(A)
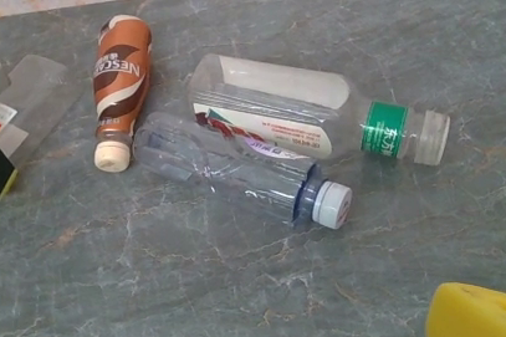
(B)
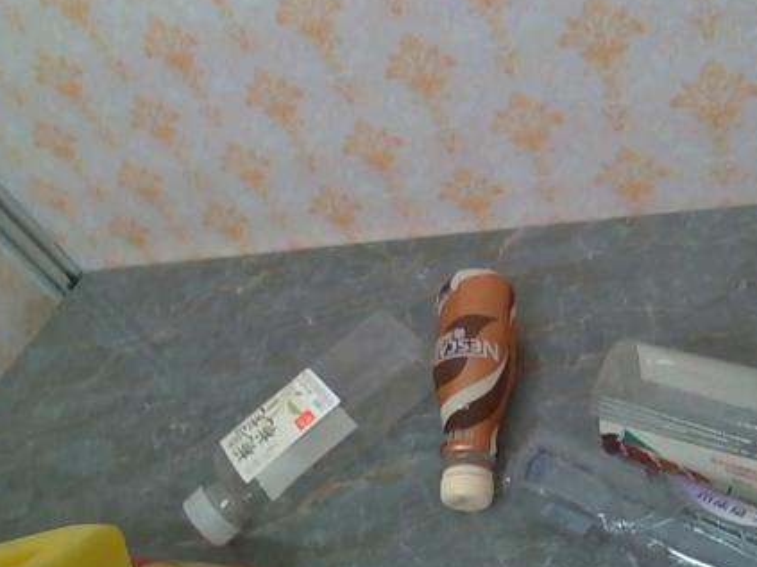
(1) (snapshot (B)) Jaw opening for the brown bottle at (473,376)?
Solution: 5.0 cm
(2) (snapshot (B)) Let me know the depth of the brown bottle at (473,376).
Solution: 45.3 cm
